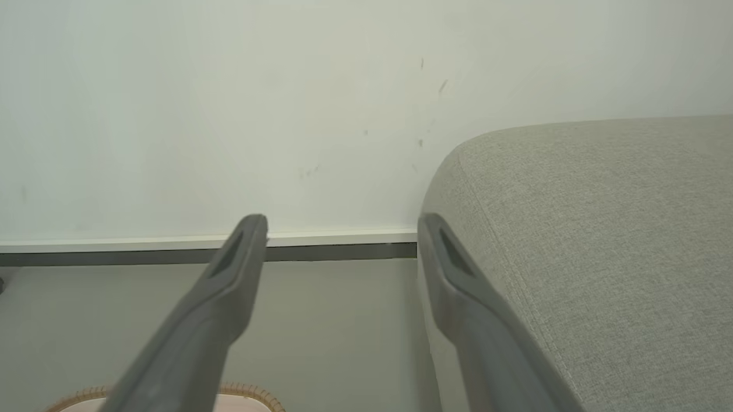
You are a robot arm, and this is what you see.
pixel (358, 154) range from camera - 66.2 cm
estimated depth of pixel (632, 203) - 31.4 cm
pixel (15, 235)-pixel (636, 402) closer to camera - Pixel (636, 402)
pixel (287, 399) distance from viewpoint - 55.4 cm
pixel (343, 58) distance from viewpoint - 58.0 cm
pixel (85, 257) z distance from camera - 78.2 cm
pixel (636, 402) / pixel (358, 154) distance - 52.7 cm
